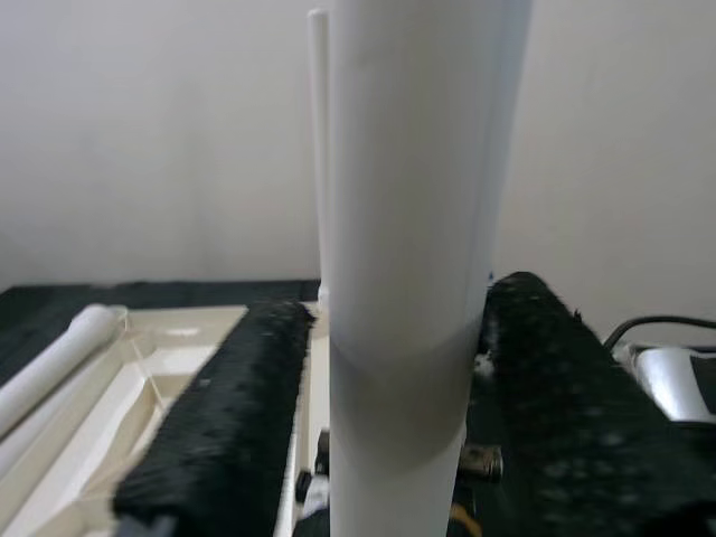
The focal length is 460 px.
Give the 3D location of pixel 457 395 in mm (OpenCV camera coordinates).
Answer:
(19, 25, 90)

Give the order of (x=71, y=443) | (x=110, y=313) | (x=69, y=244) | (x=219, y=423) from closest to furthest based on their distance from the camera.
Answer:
(x=219, y=423) → (x=71, y=443) → (x=110, y=313) → (x=69, y=244)

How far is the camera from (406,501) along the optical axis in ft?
0.321

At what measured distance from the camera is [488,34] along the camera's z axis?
0.207 feet

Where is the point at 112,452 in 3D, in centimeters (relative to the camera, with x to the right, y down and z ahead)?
(-21.3, 15.7, 38.7)

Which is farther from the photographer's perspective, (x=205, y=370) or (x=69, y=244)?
(x=69, y=244)

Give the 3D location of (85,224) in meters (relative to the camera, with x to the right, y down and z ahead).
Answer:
(-0.477, -0.079, 0.783)

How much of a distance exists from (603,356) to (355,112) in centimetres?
5.3

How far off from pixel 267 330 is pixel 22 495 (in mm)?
381

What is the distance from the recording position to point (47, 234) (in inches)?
31.20

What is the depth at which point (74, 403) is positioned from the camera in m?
0.429

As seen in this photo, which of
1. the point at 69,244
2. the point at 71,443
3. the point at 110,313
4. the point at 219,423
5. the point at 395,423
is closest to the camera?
the point at 219,423

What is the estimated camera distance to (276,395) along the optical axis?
70mm

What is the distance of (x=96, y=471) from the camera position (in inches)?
14.34

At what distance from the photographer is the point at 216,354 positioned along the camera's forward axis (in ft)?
0.247

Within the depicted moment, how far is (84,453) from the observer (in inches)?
14.86

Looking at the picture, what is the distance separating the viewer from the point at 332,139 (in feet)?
0.247

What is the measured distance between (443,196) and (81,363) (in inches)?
21.89

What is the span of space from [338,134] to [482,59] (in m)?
0.024

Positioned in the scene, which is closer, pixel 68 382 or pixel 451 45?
pixel 451 45

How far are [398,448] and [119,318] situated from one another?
0.573 meters

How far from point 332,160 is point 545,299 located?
0.146 feet

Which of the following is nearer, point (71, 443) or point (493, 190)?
point (493, 190)
